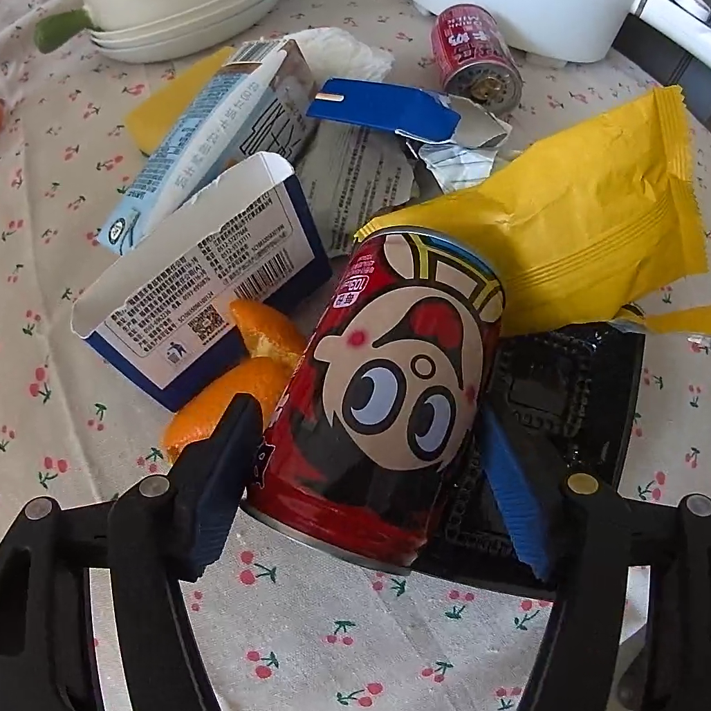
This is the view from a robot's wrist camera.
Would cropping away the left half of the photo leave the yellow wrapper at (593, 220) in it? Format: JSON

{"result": "yes"}

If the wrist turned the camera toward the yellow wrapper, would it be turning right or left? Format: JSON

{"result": "right"}

